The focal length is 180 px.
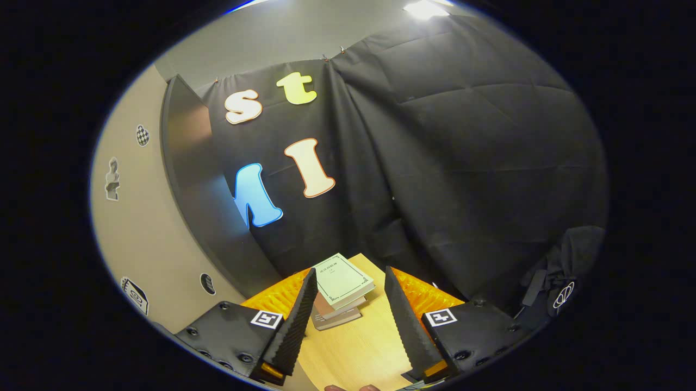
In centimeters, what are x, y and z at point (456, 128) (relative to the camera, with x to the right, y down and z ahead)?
(37.3, -27.9, 47.3)

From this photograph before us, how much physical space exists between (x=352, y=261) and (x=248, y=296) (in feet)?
1.819

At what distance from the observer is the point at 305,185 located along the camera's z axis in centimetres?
75.0

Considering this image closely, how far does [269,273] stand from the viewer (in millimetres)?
479

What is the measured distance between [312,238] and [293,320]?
0.721m

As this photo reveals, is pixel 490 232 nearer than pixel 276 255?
Yes

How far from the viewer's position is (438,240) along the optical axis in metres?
0.674

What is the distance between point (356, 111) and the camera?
752 mm

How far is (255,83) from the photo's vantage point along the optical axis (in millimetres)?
620

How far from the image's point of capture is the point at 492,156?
0.417m

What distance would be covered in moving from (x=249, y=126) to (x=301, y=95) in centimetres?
33.0

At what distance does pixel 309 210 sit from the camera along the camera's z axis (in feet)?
2.495

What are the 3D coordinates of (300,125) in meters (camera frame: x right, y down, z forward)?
(-0.227, -0.400, 0.738)

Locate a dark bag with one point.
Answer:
(560, 282)

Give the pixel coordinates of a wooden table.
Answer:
[359,347]

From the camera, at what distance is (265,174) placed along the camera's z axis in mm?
669

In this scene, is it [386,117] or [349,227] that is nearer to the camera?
[386,117]

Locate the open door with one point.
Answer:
(136, 233)

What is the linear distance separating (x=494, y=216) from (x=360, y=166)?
63.3 cm

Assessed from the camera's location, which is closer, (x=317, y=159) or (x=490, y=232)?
(x=490, y=232)
